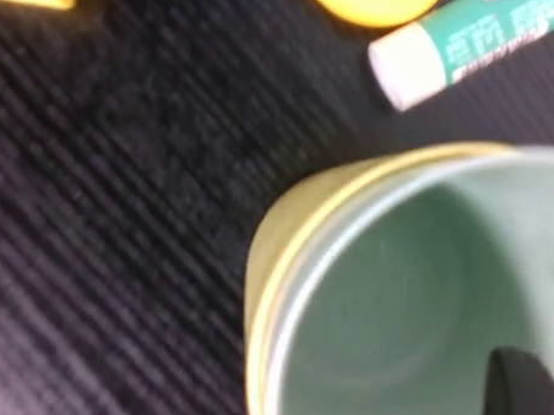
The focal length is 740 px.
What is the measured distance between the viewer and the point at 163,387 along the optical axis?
0.704 ft

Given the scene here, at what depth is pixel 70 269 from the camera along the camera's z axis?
0.683 feet

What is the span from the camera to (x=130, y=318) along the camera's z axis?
8.31 inches

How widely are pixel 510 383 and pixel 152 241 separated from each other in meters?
0.13

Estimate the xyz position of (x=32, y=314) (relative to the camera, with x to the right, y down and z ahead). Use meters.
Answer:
(-0.067, 0.029, 0.209)

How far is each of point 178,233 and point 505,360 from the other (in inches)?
4.74

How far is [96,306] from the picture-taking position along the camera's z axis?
210mm

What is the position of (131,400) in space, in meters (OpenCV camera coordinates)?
(-0.041, 0.055, 0.214)

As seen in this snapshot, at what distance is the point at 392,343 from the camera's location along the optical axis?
8.45 inches

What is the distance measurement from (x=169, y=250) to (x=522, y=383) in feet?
0.42

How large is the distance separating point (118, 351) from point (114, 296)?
0.052 feet

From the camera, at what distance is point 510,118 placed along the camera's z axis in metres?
0.21

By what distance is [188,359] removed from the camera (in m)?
0.21

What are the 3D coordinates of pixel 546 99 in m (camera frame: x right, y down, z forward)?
(0.078, -0.032, 0.213)

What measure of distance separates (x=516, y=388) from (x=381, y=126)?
123mm

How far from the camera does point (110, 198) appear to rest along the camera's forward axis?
0.677ft

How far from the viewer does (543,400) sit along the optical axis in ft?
0.30
